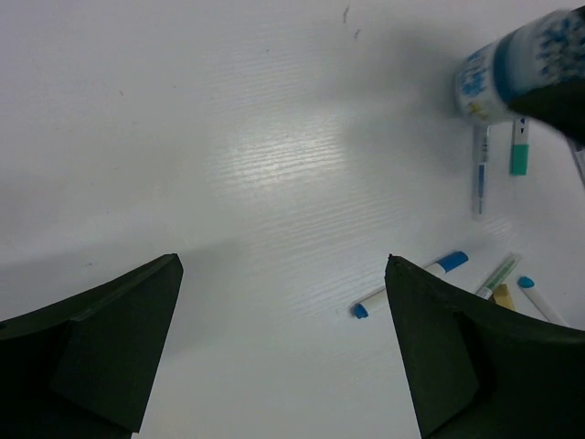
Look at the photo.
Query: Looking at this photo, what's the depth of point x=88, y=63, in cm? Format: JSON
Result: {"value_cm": 21.9}
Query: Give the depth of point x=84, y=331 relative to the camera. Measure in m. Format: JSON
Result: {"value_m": 0.084}
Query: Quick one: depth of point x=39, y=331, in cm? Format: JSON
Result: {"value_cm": 7.2}
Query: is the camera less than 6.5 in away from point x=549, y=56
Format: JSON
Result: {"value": false}
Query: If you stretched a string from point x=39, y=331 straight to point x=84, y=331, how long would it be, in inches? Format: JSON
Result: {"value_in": 0.5}
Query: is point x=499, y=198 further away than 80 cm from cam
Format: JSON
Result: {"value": false}
